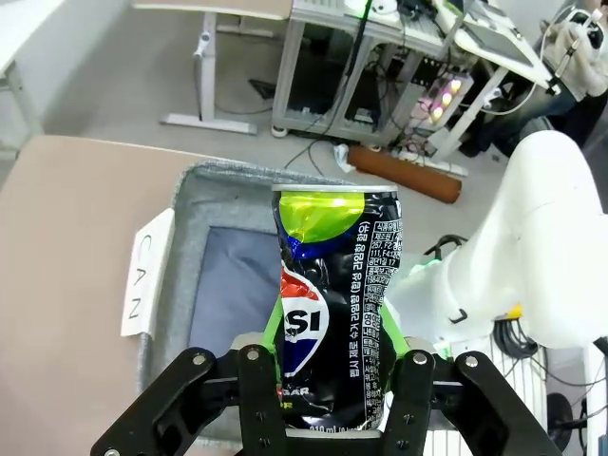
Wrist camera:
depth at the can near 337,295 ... 117mm
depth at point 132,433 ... 74mm
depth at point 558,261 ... 222mm
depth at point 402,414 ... 83mm
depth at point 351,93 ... 1289mm
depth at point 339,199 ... 108mm
